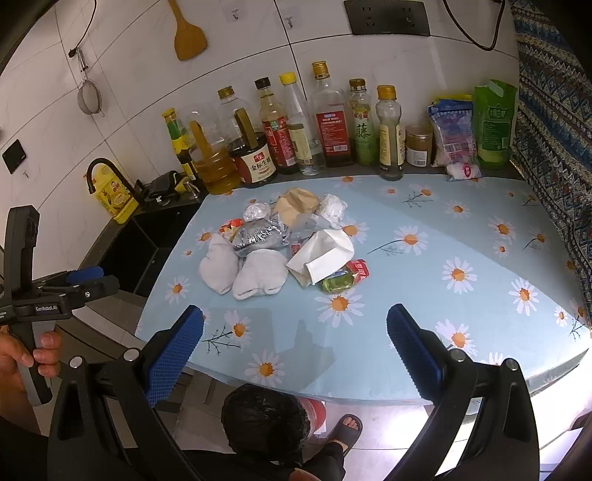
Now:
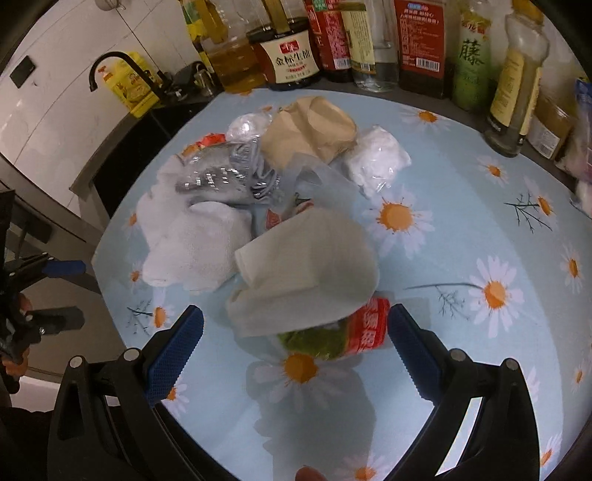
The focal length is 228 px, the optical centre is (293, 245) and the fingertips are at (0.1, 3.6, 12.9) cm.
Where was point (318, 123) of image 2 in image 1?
[303, 199]
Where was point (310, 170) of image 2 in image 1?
[309, 219]
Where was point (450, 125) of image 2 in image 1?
[361, 179]
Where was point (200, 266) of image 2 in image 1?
[273, 274]
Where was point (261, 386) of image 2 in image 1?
[325, 323]
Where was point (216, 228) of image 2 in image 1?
[272, 257]
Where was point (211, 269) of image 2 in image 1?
[278, 274]
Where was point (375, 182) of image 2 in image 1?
[335, 219]
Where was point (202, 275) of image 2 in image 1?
[275, 278]
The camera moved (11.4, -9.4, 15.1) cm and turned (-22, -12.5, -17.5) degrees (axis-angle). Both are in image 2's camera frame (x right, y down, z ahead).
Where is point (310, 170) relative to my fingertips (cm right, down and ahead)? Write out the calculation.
Same point in image 1: (309, 219)
Lens distortion: small
With the camera's turn undone = (309, 219) rotated by (22, 12.5, 17.5) degrees = (389, 135)
Parallax in x = 389 - 310 = 79 px
Pixels from centre = 389 - 293 = 96 px
Depth = (focal length * move right - pixels from centre * move ahead) / parallax = (228 * 11.4 - 96 * 15.1) / 79 = (2599.2 - 1449.6) / 79 = 1149.6 / 79 = 14.6 cm
Right of the camera ~ 1.1 cm
Down from the camera ~ -5.0 cm
From the fingertips = (right, down, depth) - fingertips = (1.1, -5.0, 14.6) - (0.1, 3.6, 12.9) = (1.0, -8.6, 1.7) cm
Would the fingertips close on that exact spot? no
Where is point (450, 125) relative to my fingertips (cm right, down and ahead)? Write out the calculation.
Same point in image 1: (361, 179)
Lens distortion: too large to triangulate
Depth by eye ~ 19.0 cm
Right of the camera ~ 18.3 cm
Down from the camera ~ -13.9 cm
From the fingertips = (right, down, depth) - fingertips = (18.3, -13.9, 19.0) - (0.1, 3.6, 12.9) = (18.2, -17.5, 6.1) cm
Would the fingertips close on that exact spot? no
